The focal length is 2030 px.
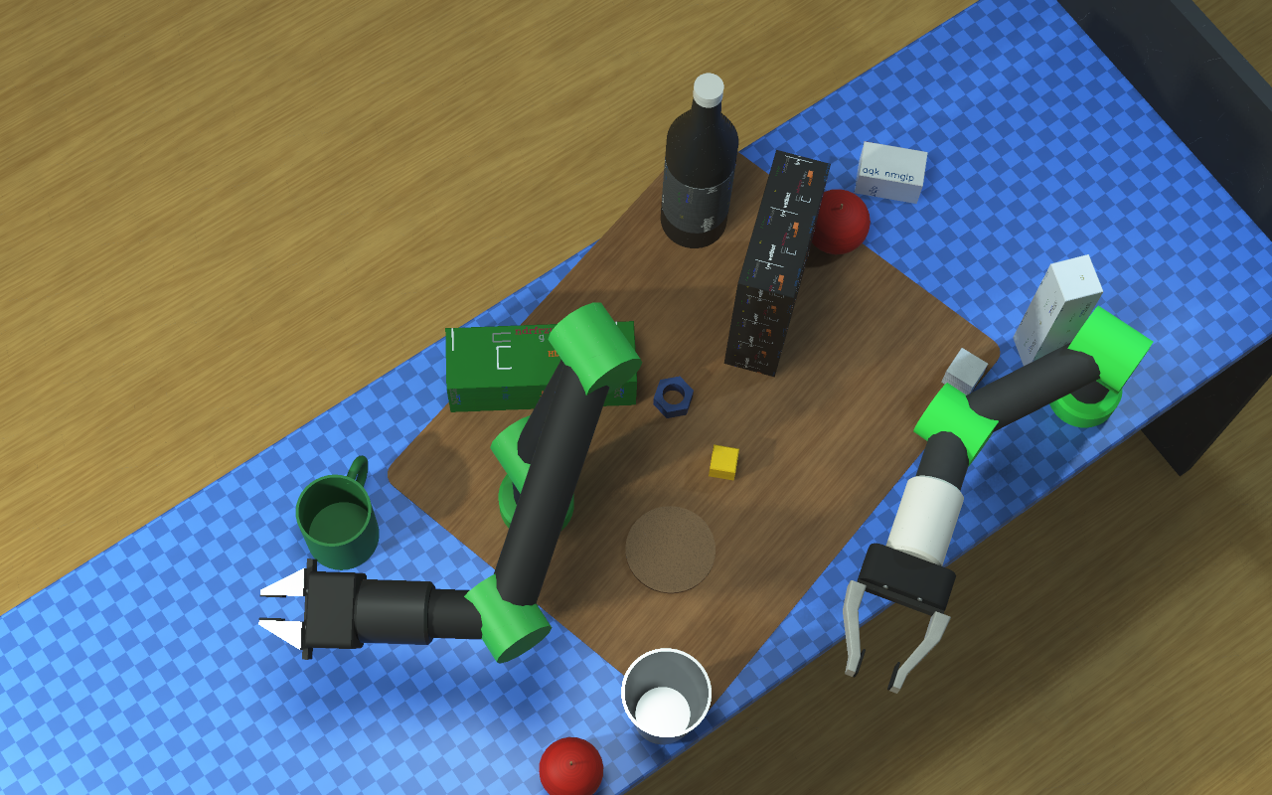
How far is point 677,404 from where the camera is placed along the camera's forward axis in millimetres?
2206

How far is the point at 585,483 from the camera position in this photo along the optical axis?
219.3cm

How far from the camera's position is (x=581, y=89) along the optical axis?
305.7 cm

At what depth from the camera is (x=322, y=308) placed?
292.0 cm

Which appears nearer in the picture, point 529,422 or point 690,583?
point 529,422

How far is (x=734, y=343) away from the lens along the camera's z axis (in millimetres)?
2185

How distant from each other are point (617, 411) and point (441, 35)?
106.7 centimetres

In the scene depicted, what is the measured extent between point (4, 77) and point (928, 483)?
68.61 inches

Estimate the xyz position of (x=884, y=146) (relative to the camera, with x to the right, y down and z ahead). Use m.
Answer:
(0.282, -0.284, 2.297)

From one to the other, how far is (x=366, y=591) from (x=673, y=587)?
0.382 m

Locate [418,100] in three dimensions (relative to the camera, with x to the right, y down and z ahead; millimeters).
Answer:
(-325, -444, 3044)

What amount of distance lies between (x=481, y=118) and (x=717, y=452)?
1.030 meters

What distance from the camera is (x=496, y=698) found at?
2.109 m

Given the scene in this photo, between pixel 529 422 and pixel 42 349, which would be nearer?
pixel 529 422

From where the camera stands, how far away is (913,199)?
7.591ft

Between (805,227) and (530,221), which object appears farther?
(530,221)

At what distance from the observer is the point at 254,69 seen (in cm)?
305.6
